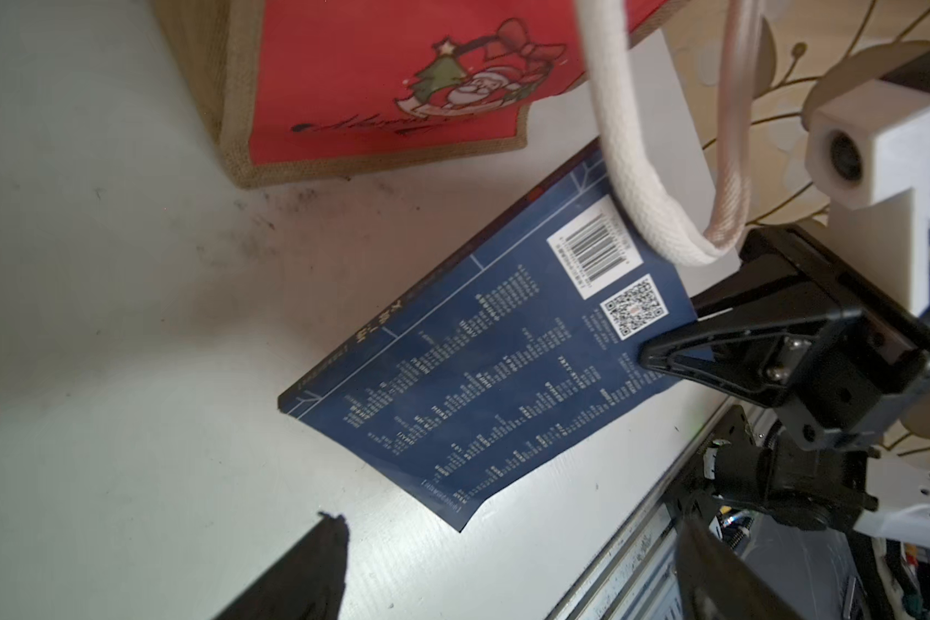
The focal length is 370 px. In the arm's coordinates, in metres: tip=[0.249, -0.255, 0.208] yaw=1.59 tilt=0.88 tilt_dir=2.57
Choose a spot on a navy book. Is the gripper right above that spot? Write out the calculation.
Navy book: at (488, 378)
Going straight down, the gripper lands at: (375, 475)
Gap right in the image ≈ 0.036 m
Gap up in the image ≈ 0.046 m
Image right, in the arm's axes = (cos(yaw), sin(yaw)) = (cos(1.59), sin(1.59)) = (-0.019, 1.000)
Image up, in the arm's axes = (-sin(yaw), cos(yaw)) = (-1.000, -0.019)
Move = gap right * image right + gap up * image up = 0.036 * (-0.019, 1.000) + 0.046 * (-1.000, -0.019) = (-0.047, 0.035) m
New position = tip + move = (0.249, -0.255) + (-0.047, 0.035) = (0.202, -0.220) m
Distance to move = sqrt((-0.047)^2 + 0.035^2) = 0.059 m
Lined up (within 0.02 m)? 0.059 >= 0.02, so no
